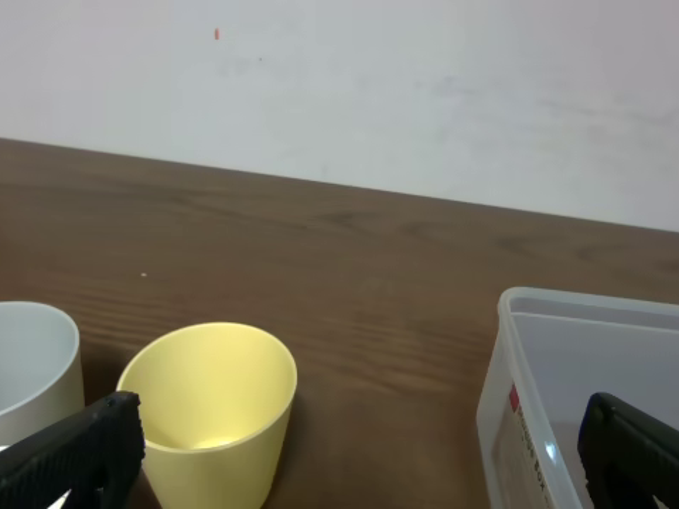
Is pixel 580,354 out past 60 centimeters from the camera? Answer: No
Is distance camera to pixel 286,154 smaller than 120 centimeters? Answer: Yes
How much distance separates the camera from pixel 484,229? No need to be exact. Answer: Pixel 484,229 appears at a camera distance of 54 centimeters.
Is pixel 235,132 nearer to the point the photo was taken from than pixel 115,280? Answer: No
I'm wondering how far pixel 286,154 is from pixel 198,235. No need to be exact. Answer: The Euclidean distance from pixel 198,235 to pixel 286,154 measures 17 centimeters.
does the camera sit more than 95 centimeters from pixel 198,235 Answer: No
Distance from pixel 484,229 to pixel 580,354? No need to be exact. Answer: Between pixel 580,354 and pixel 484,229, the distance is 28 centimeters.
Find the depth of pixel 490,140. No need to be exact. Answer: From the lens, pixel 490,140 is about 54 centimeters away.
